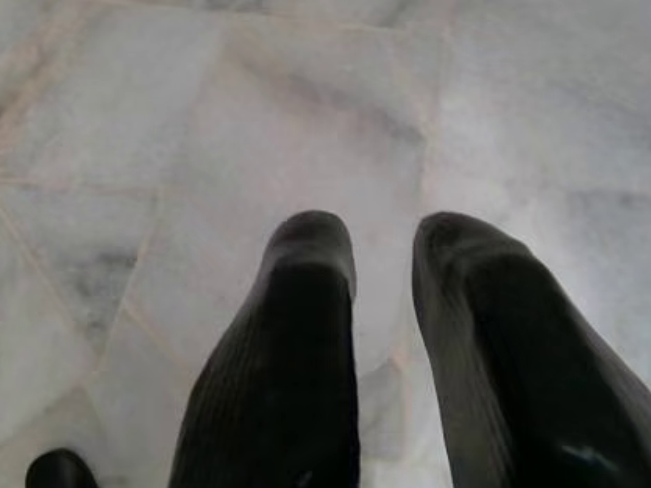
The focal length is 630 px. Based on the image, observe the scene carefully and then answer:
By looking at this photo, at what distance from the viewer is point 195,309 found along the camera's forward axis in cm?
68.4

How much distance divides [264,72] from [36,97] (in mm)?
283

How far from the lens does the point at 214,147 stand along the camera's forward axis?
0.710m

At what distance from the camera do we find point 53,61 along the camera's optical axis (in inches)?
29.37

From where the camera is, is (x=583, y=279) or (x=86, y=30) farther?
(x=86, y=30)

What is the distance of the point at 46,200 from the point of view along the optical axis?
714mm

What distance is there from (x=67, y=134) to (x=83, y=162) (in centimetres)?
4.2

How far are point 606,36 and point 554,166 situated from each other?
0.164 m

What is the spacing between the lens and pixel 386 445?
65.6 centimetres

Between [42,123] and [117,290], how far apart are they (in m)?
0.227

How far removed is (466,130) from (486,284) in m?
0.650

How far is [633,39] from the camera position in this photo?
70.1cm

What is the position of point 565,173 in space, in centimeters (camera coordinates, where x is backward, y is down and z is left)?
(-68.1, -7.5, -25.4)

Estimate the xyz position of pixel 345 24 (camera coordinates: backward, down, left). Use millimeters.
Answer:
(-722, -257, -24)

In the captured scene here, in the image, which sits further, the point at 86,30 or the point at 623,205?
the point at 86,30

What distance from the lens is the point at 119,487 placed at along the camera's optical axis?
2.180 ft

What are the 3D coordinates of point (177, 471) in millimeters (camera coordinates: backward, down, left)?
(-64, 22, 15)

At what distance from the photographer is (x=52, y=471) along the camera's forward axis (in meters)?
0.651

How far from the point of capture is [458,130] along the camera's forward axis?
27.33 inches

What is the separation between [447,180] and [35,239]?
46.8 cm
